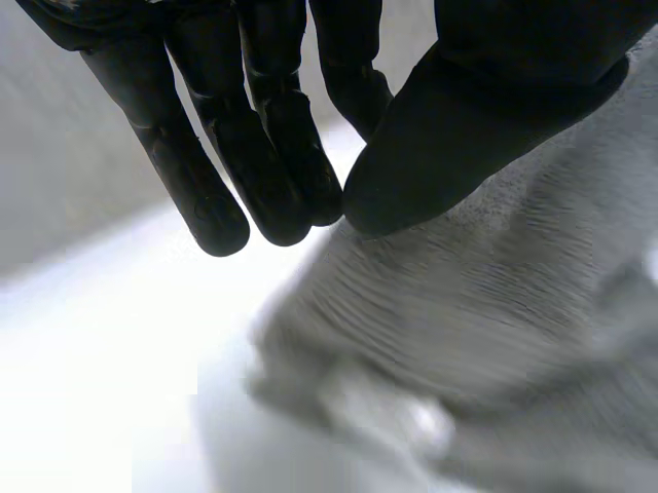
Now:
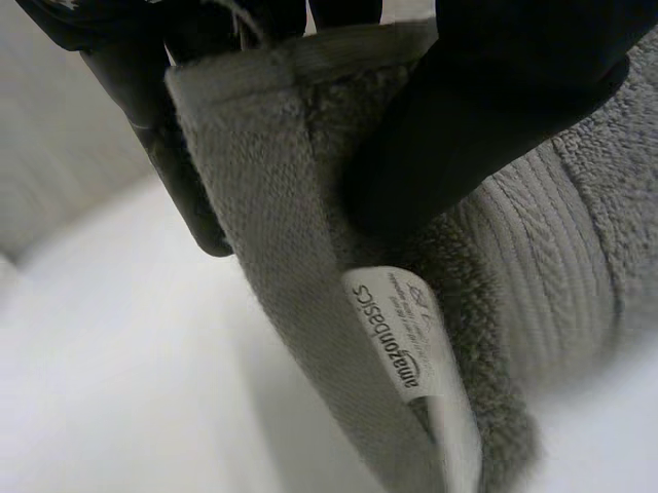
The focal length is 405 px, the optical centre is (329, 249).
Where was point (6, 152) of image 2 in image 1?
out of view
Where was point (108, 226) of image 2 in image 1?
[12, 299]
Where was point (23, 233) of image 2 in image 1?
out of view
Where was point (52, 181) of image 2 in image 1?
out of view
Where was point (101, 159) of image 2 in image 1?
[15, 232]
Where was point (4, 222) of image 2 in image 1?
out of view
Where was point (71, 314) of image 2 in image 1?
out of view
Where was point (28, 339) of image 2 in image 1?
out of view
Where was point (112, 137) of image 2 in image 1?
[30, 210]
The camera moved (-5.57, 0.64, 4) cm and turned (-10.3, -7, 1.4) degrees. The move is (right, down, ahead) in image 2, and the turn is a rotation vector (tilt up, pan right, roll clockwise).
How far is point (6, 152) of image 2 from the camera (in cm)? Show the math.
Match in image 1: out of view, so can't triangulate
Depth ~ 53.3 cm
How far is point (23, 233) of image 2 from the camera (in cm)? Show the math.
Match in image 1: out of view, so can't triangulate
Depth ~ 58.4 cm
